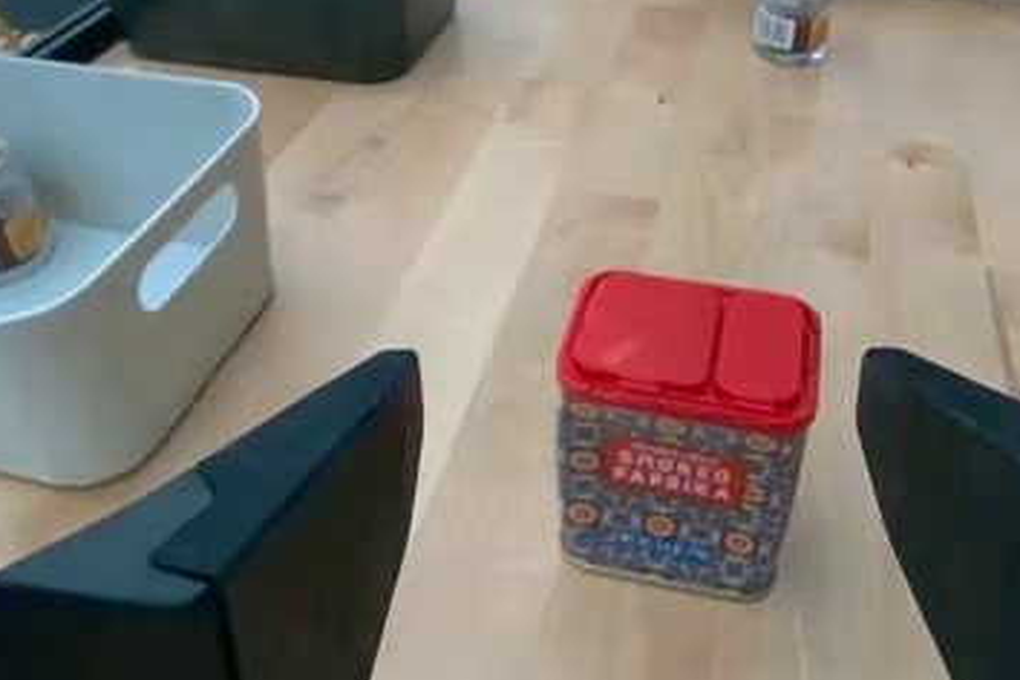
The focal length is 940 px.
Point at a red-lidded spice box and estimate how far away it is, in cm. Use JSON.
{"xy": [690, 358], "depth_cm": 23.4}
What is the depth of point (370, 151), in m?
0.466
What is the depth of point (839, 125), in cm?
48.2
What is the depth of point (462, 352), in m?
0.353
